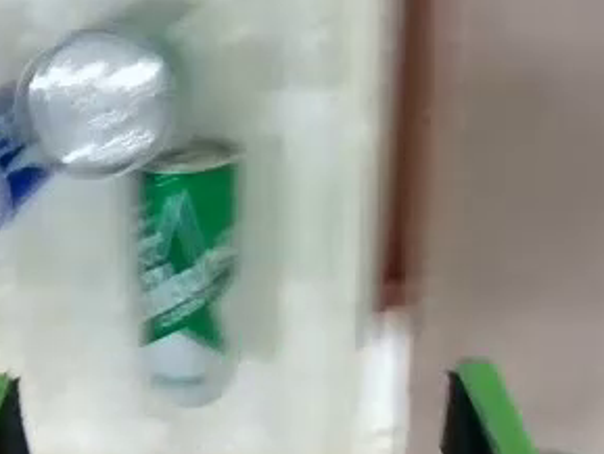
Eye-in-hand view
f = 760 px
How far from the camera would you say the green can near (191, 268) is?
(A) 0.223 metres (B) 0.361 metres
B
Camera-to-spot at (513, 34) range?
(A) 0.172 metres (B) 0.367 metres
B
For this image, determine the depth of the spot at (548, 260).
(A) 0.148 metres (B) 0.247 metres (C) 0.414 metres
C
